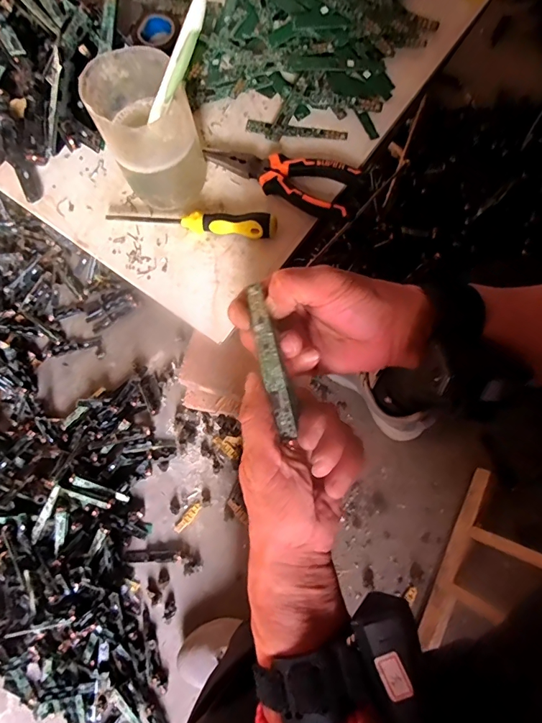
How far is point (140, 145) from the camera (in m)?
0.321
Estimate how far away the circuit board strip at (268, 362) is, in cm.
26.1
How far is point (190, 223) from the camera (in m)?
0.380
